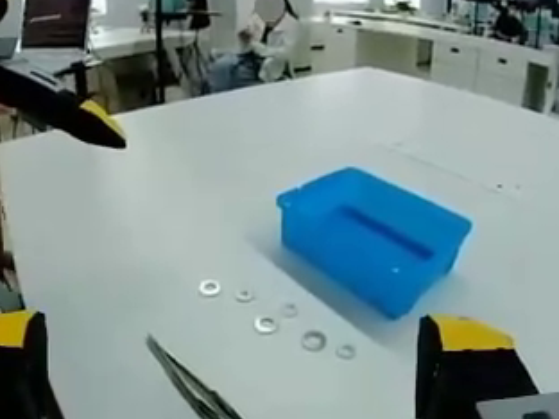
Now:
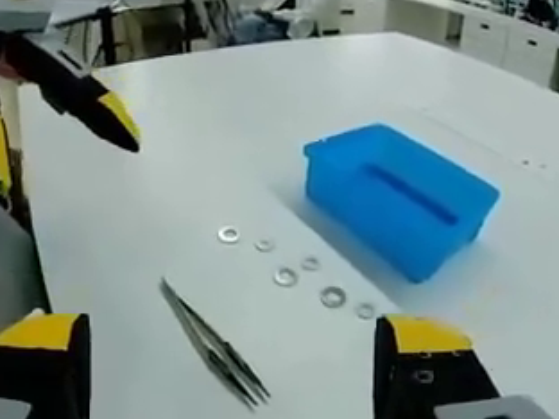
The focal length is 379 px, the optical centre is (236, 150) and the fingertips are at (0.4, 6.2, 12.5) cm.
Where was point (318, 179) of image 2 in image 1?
[293, 228]
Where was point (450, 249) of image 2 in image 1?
[426, 283]
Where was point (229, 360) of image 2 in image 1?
[216, 408]
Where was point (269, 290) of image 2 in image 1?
[251, 339]
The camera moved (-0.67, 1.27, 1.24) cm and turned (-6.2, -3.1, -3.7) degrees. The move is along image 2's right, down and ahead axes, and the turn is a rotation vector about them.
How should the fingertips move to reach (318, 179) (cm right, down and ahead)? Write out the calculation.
In image 1: (293, 228)
Lens distortion: small
With the camera's turn undone = (293, 228) rotated by (6.2, 3.1, 3.7) degrees = (309, 191)
Shift in y = 191 - 179 = 12 px
Pixels from centre = 191 - 150 = 41 px
Depth = (focal length * move down - pixels from centre * move ahead) / shift = (379 * 1.27 - 41 * 1.24) / 12 = (481.33 - 50.84) / 12 = 430.49 / 12 = 35.9 cm
Right of the camera = (x - centre x) * depth / focal length = (318 - 236) * 35.9 / 379 = 7.8 cm
Down from the camera = (y - centre y) * depth / focal length = (179 - 150) * 35.9 / 379 = 2.7 cm
Offset = (right, down, depth) - fingertips = (7.8, 2.7, 35.9) - (0.4, 6.2, 12.5) = (7.4, -3.5, 23.4) cm
Between the fingers? no
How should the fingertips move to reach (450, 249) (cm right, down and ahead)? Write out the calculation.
In image 1: (426, 283)
Lens distortion: too large to triangulate
Estimated depth: about 25.4 cm
Right of the camera: about 16.6 cm
Down from the camera: about 7.7 cm
Offset = (right, down, depth) - fingertips = (16.6, 7.7, 25.4) - (0.4, 6.2, 12.5) = (16.2, 1.5, 12.9) cm
Between the fingers? no
